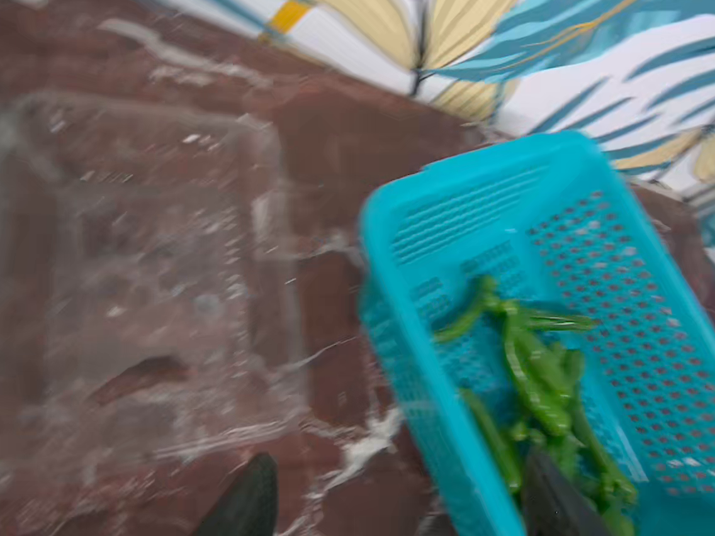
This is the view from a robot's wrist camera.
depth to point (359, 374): 0.305 m
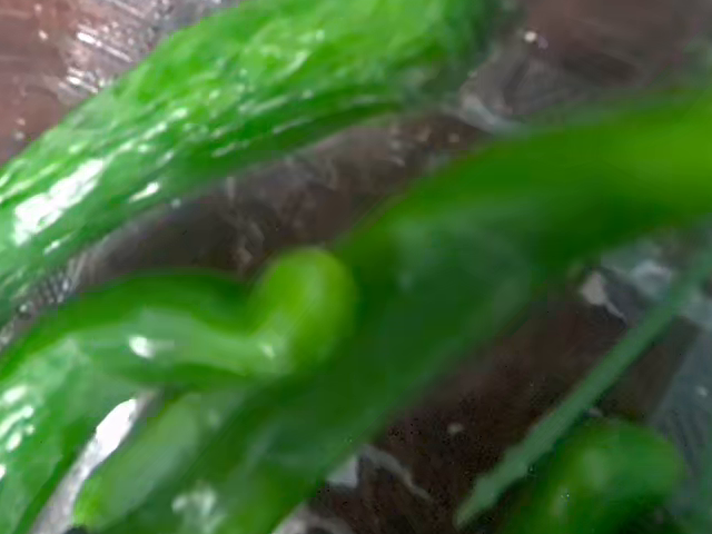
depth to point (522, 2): 0.094 m
